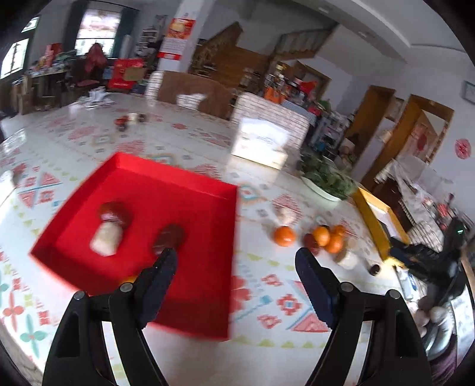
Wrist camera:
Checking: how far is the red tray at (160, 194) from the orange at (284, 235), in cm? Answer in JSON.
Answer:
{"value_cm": 20.3}
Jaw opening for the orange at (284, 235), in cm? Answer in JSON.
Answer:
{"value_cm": 3.6}
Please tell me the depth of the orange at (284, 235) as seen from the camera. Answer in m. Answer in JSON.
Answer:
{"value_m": 0.270}
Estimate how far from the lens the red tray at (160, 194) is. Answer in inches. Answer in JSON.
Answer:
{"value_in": 10.7}
